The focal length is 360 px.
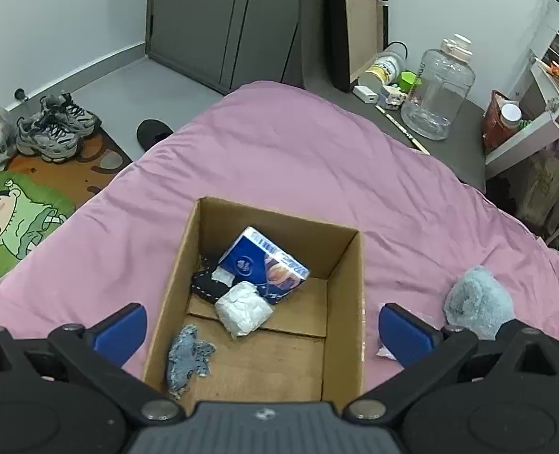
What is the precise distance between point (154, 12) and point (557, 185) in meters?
1.604

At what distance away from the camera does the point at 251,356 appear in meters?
0.318

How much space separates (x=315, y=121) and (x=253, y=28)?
2.558ft

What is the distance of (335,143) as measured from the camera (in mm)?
528

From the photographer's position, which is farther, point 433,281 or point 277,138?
point 277,138

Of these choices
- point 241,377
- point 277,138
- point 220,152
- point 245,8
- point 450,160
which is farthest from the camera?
point 245,8

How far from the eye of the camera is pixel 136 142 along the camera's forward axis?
3.583ft

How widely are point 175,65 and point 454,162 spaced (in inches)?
48.24

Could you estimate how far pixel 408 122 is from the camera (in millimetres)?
685

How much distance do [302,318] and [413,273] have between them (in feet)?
0.524

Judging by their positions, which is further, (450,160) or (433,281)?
(450,160)

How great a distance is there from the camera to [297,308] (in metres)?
0.353

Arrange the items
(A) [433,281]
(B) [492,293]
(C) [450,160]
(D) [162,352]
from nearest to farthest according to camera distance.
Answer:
(D) [162,352]
(B) [492,293]
(A) [433,281]
(C) [450,160]

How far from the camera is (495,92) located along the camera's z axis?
75.3 centimetres

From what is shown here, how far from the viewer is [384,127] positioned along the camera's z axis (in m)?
0.662

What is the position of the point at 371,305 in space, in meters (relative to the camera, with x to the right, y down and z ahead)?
(0.103, 0.087, 0.380)

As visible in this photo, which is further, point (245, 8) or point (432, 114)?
point (245, 8)

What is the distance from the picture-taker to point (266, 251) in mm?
314

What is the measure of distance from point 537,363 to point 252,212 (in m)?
0.265

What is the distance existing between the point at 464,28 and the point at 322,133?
0.636 m

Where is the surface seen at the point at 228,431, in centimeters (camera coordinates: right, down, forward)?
(-0.9, 3.6, 5.4)

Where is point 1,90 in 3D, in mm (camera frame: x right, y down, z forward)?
(-959, -474, 879)

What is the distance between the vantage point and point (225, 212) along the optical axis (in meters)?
0.317
